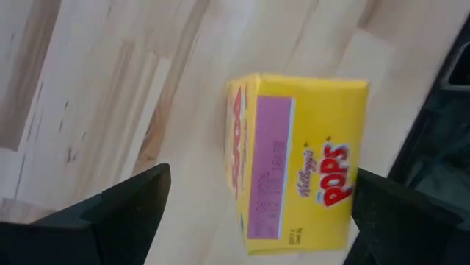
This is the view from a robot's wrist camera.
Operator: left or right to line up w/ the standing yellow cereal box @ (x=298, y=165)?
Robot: Right, that's it.
